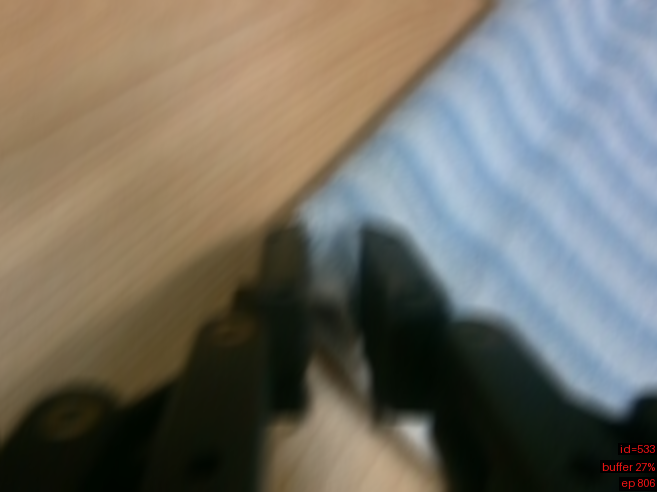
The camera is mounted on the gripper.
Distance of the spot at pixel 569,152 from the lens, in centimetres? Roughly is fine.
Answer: 16 centimeters, roughly.
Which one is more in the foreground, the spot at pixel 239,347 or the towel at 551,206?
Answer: The spot at pixel 239,347 is closer.
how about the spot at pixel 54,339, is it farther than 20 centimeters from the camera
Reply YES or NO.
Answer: NO
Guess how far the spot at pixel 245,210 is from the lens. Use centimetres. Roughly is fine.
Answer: Roughly 12 centimeters from the viewpoint.
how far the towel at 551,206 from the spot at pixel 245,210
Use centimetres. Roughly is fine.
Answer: I get 10 centimeters.
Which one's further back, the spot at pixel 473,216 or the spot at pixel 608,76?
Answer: I think the spot at pixel 608,76.
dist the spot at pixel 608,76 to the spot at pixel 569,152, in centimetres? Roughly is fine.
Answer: Roughly 4 centimeters.
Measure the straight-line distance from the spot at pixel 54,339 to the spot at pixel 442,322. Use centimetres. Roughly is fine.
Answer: Roughly 8 centimeters in a straight line.
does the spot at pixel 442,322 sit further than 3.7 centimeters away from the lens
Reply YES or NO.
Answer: YES
